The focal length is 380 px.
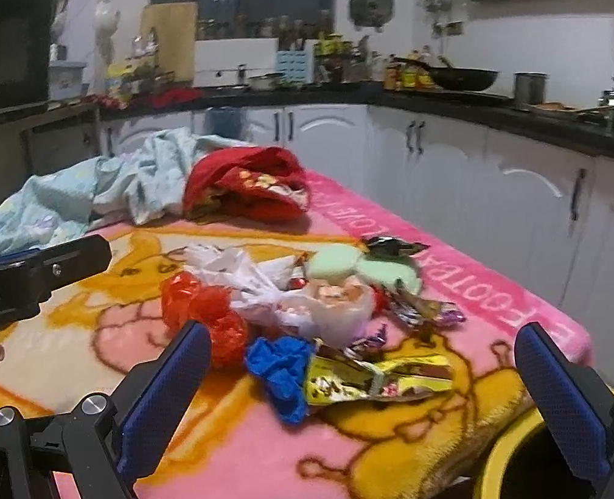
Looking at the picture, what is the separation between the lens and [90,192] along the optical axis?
0.582 m

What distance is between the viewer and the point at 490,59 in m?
1.503

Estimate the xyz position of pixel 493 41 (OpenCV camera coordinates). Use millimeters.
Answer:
(885, -1019, 1455)

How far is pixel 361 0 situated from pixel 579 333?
2.271 meters

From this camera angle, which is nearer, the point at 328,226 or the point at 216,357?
the point at 216,357

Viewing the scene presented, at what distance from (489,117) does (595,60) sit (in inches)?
24.37

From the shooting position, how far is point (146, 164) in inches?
25.79

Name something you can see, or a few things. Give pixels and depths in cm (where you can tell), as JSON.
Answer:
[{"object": "blue wad", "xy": [279, 364], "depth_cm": 27.7}, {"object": "yellow-rimmed bin", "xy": [506, 486]}]

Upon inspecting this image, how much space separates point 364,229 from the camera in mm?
599

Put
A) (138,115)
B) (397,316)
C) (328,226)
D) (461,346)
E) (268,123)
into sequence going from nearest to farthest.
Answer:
(461,346) → (397,316) → (328,226) → (138,115) → (268,123)

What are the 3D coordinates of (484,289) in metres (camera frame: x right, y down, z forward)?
(0.215, 0.052, 0.420)

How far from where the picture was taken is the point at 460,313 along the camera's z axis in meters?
0.358

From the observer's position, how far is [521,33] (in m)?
1.269

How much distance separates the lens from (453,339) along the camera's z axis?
0.339 meters

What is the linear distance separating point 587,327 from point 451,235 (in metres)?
0.615

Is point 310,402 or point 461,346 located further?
point 461,346

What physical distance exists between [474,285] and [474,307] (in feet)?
0.173

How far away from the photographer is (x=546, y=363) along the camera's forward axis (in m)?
0.084
